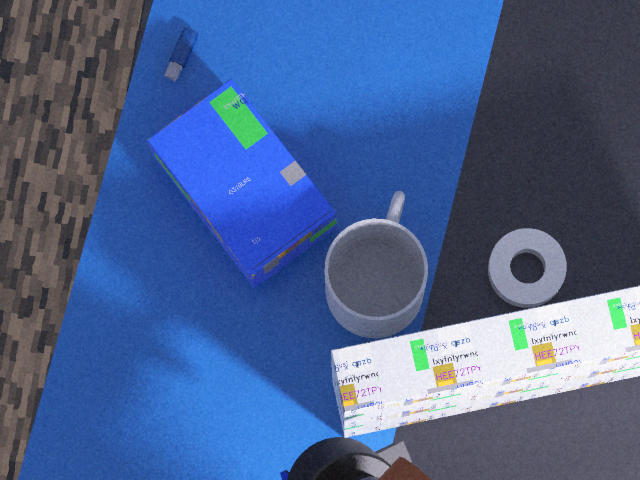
the mug at column 376, row 275 depth estimate (meters)	1.97
the box at column 243, row 183 camera range (meters)	1.92
the plug at column 181, row 53 to the box at column 243, row 183 dist (meters)	0.16
